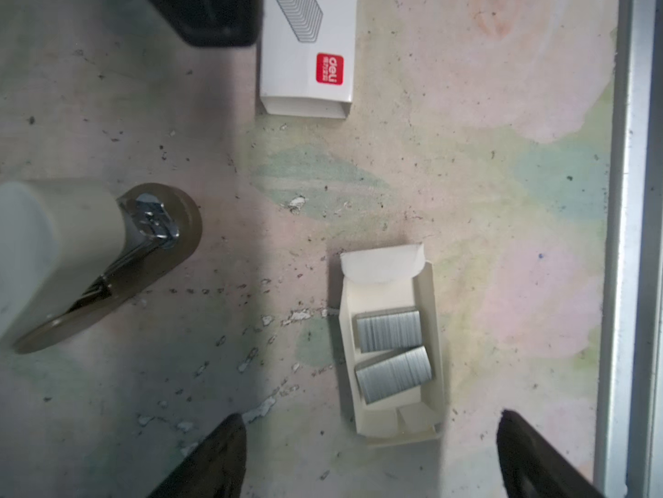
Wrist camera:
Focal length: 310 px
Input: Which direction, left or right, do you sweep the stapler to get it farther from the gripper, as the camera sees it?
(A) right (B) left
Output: (B) left
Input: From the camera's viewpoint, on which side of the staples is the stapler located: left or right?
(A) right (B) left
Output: (B) left
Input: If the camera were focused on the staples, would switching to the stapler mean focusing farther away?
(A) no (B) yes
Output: (A) no
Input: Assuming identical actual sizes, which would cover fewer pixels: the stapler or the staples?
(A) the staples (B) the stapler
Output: (A) the staples
